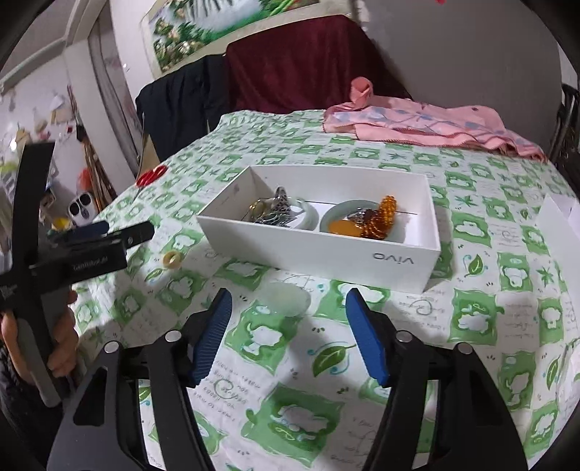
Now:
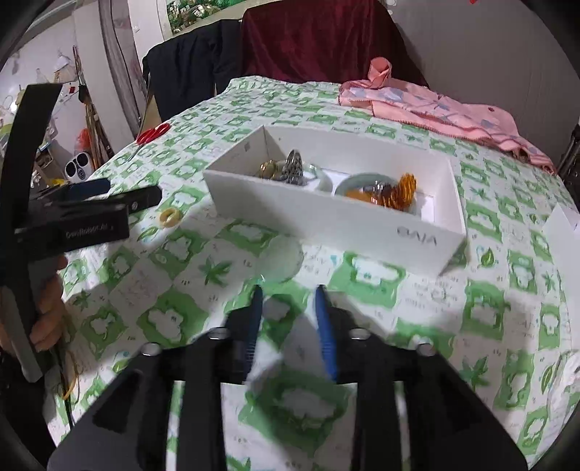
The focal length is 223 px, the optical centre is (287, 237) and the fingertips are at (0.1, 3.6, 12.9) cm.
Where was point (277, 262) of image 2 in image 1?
[269, 294]
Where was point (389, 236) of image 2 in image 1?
[369, 262]
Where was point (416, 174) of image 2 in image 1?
[396, 196]
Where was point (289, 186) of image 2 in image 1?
[276, 226]
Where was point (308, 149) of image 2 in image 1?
[293, 185]
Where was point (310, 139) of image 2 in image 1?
[294, 175]
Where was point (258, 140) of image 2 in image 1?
[246, 181]
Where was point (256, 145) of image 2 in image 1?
[244, 186]
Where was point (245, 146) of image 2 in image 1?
[234, 188]
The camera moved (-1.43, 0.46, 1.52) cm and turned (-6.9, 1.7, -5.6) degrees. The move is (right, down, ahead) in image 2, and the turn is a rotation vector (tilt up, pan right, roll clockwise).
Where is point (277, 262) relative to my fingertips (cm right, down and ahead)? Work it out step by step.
Same point in image 1: (269, 294)
Lens distortion: small
Corrected for the turn = (269, 294) rotated by (6.9, -1.7, 5.6) degrees = (259, 264)
Shift in x = 259 - 277 = -18 px
Pixels from centre = 259 - 287 = -28 px
Depth = (focal length * move right - pixels from centre * move ahead) / shift = (223 * (-1.43) - (-28) * 1.52) / (-18) = (-318.89 - (-42.56)) / (-18) = -276.33 / (-18) = 15.4 cm
Right of the camera = (x - centre x) * depth / focal length = (277 - 287) * 15.4 / 223 = -0.7 cm
Down from the camera = (y - centre y) * depth / focal length = (262 - 237) * 15.4 / 223 = 1.7 cm
From the fingertips = (right, down, depth) - fingertips = (-0.7, 1.7, 15.4) - (0.1, 3.6, 12.9) = (-0.8, -1.9, 2.5) cm
Between the fingers? no
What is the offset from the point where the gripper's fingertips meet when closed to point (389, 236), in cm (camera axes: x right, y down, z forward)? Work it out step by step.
Same point in image 1: (369, 262)
Lens distortion: too large to triangulate
Depth by eye: about 12.2 cm
Right of the camera: about 6.0 cm
Down from the camera: about -0.1 cm
From the fingertips = (right, down, depth) - fingertips = (6.0, -0.1, 12.2) - (0.1, 3.6, 12.9) = (5.9, -3.7, -0.7) cm
Between the fingers? no
